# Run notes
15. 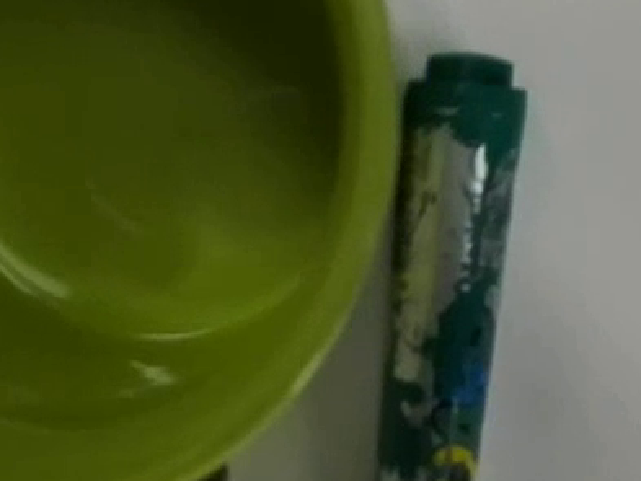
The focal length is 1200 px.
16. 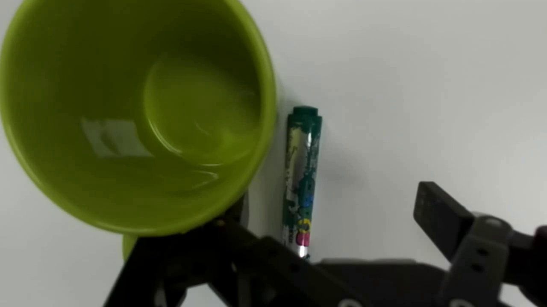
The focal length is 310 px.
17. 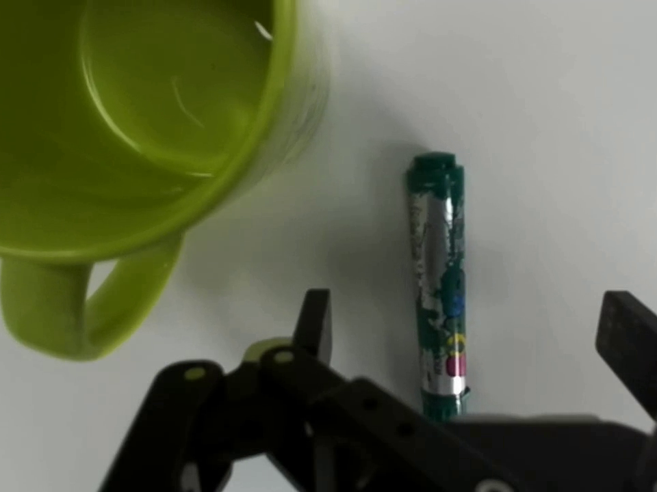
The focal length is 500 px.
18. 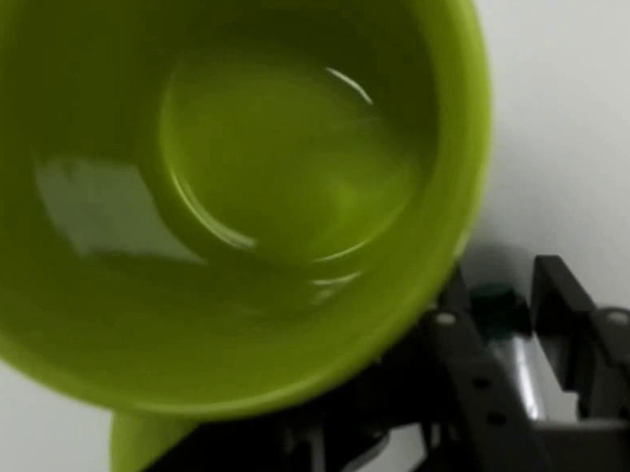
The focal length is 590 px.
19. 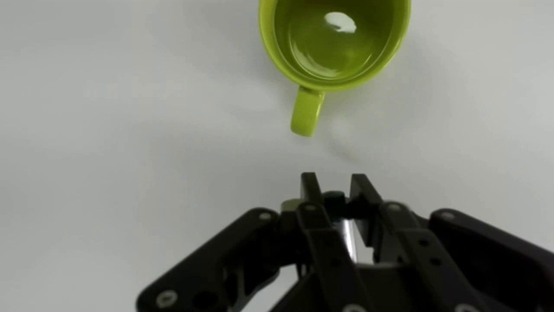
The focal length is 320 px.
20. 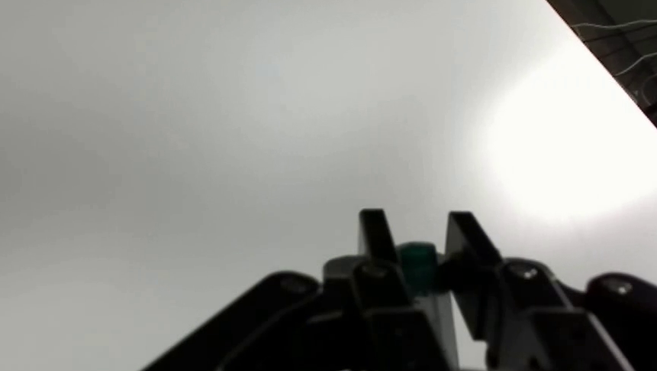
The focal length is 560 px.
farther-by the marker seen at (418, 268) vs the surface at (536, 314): 5.6 centimeters
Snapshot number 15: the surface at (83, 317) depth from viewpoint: 20.5 centimeters
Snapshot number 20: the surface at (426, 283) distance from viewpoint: 16.1 centimeters
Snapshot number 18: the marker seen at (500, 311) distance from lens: 16.1 centimeters
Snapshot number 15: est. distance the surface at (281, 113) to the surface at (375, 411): 5.5 centimeters
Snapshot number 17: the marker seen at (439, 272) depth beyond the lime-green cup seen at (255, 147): 8.4 centimeters
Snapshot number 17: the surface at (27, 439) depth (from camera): 21.6 centimeters
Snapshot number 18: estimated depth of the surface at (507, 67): 16.4 centimeters
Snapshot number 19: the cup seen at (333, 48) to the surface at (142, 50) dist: 18.0 centimeters
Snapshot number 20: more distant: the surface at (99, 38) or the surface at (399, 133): the surface at (399, 133)
